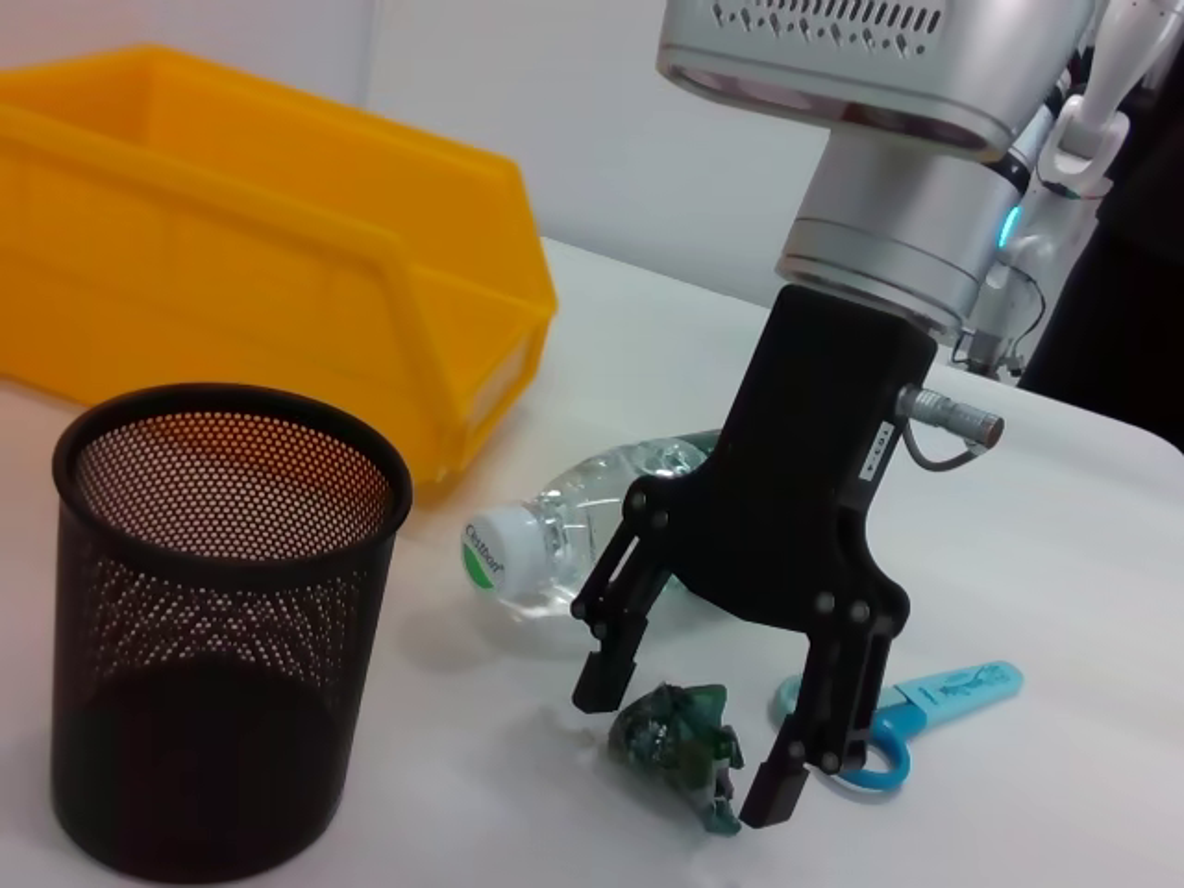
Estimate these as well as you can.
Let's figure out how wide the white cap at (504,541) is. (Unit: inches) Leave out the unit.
1.1
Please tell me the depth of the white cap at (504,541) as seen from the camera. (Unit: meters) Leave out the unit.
0.381
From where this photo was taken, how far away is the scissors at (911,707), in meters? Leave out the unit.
0.409
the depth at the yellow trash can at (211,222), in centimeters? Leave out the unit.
40.0
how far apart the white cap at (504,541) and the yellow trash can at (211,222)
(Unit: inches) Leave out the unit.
6.0
